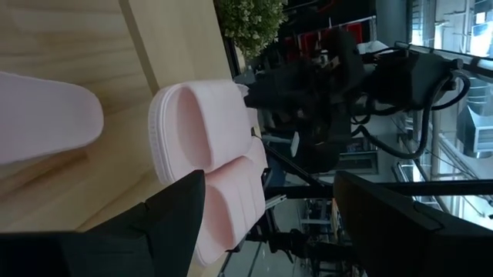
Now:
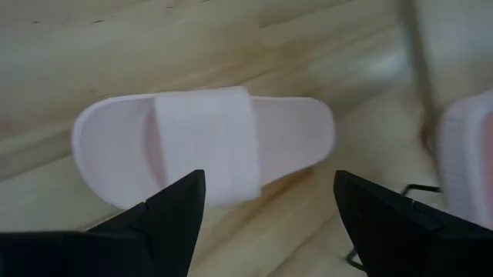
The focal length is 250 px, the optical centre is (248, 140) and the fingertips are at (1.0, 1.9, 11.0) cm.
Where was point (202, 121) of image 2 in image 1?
out of view
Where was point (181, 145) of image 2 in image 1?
out of view
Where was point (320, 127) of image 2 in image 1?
[86, 112]
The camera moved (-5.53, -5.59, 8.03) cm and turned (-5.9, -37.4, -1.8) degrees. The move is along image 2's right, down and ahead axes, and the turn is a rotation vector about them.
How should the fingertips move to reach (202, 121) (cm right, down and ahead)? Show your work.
In image 1: out of view, so can't triangulate
Depth by eye ≈ 18.1 cm
Right of the camera = (x − centre x) × depth ÷ focal length = (202 − 248) × 18.1 ÷ 250 = -3.3 cm
Down from the camera = (y − centre y) × depth ÷ focal length = (121 − 140) × 18.1 ÷ 250 = -1.4 cm
Offset = (right, down, depth) − fingertips = (-3.3, -1.4, 18.1) − (1.0, 1.9, 11.0) = (-4.3, -3.3, 7.1) cm
Is that point where the fingertips would close? no
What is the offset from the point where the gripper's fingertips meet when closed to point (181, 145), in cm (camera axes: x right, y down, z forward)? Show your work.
In image 1: out of view, so can't triangulate
Depth by eye ≈ 17.6 cm
Right of the camera = (x − centre x) × depth ÷ focal length = (181 − 248) × 17.6 ÷ 250 = -4.7 cm
Down from the camera = (y − centre y) × depth ÷ focal length = (145 − 140) × 17.6 ÷ 250 = 0.4 cm
Offset = (right, down, depth) − fingertips = (-4.7, 0.4, 17.6) − (1.0, 1.9, 11.0) = (-5.7, -1.5, 6.6) cm
Is that point where the fingertips would close? no
